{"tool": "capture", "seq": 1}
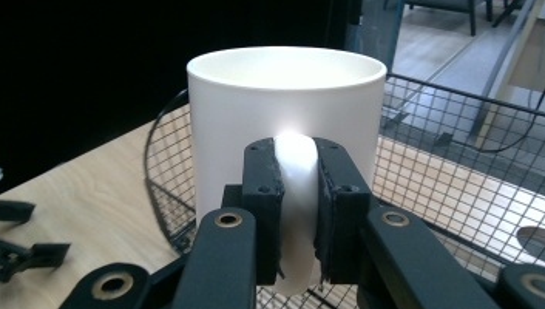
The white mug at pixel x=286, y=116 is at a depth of 9.4 cm.
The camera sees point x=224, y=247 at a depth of 6.1 cm.
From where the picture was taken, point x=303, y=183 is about 8.4 cm away.
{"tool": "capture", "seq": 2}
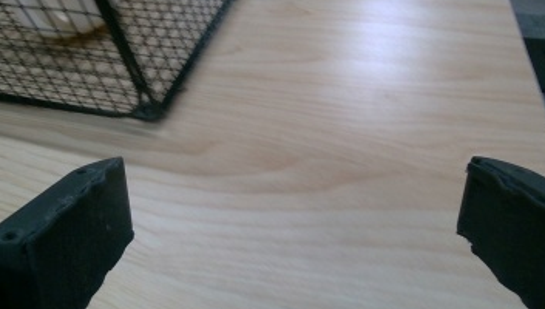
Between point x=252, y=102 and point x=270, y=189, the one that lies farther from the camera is point x=252, y=102.
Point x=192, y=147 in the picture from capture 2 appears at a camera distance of 21.0 cm.
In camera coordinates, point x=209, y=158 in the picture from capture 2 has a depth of 20.4 cm.
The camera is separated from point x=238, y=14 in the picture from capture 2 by 30.0 cm.
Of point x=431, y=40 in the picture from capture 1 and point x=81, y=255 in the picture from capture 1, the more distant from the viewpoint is point x=431, y=40 in the picture from capture 1.
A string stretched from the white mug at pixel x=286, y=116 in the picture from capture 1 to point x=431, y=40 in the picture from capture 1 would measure 280.3 cm.
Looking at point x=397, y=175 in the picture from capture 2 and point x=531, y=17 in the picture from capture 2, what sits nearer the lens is point x=397, y=175 in the picture from capture 2.
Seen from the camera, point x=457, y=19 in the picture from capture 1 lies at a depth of 288.0 cm.
